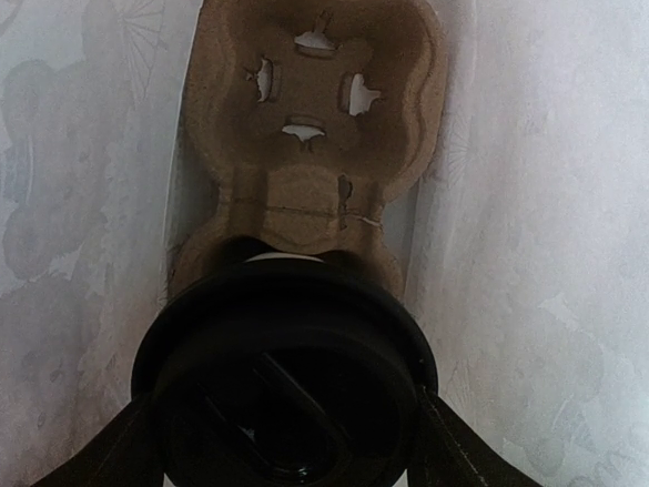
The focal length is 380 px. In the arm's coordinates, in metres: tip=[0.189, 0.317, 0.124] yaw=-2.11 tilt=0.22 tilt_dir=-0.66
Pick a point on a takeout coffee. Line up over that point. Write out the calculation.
Takeout coffee: at (284, 381)
Where the gripper would land: (285, 414)
Gap right in the image ≈ 0.000 m
Gap up in the image ≈ 0.022 m
Image right, in the arm's axes = (cos(yaw), sin(yaw)) = (cos(-2.11), sin(-2.11)) = (-0.513, -0.858)
Image up, in the arm's axes = (-sin(yaw), cos(yaw)) = (0.858, -0.513)
Move = gap right · image right + gap up · image up = 0.000 · (-0.513, -0.858) + 0.022 · (0.858, -0.513) = (0.019, -0.011) m
New position = tip + move = (0.189, 0.317) + (0.019, -0.011) = (0.208, 0.306) m
Length of the move = √(0.019² + (-0.011)²) = 0.022 m
Already lined up (within 0.02 m)? 0.022 ≥ 0.02, so no
